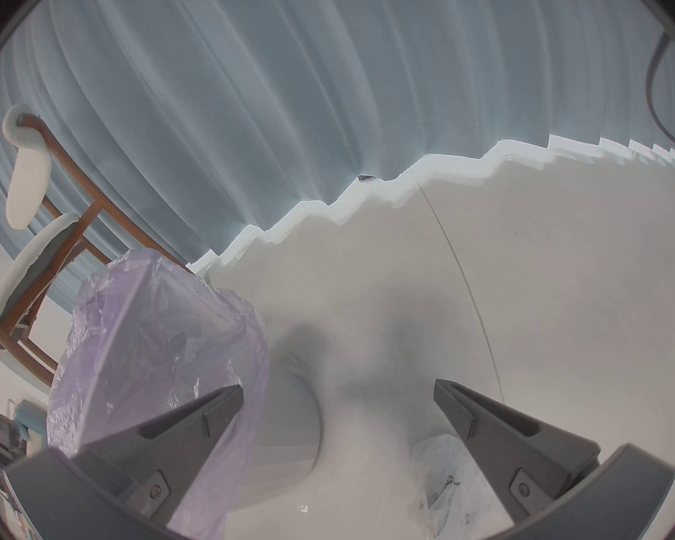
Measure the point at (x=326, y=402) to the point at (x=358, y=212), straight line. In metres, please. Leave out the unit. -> 0.391
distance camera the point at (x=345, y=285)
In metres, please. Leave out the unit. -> 0.353
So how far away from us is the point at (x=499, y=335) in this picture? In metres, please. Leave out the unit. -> 0.202
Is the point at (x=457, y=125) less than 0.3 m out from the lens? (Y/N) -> N
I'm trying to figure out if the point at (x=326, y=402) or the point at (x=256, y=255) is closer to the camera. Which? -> point at (x=326, y=402)
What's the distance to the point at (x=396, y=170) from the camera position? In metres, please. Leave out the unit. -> 0.448
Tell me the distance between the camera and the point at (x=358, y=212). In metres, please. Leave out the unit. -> 0.475
